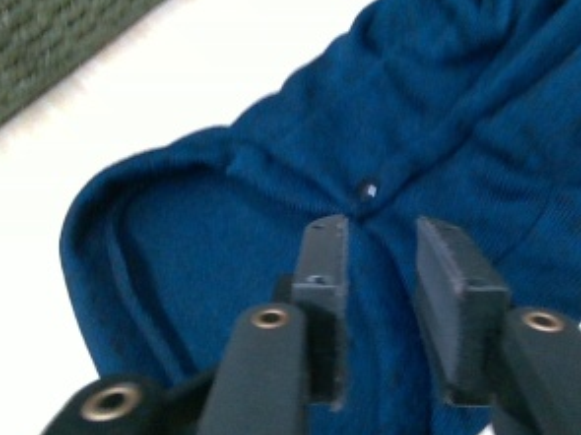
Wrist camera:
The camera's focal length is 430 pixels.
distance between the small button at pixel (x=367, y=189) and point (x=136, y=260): 5 inches
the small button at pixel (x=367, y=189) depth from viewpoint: 8 inches
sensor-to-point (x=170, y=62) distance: 13 inches
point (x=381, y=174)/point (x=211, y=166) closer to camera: point (x=381, y=174)
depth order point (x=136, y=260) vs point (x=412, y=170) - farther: point (x=136, y=260)
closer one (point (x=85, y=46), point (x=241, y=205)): point (x=241, y=205)
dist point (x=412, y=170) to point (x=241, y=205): 4 inches
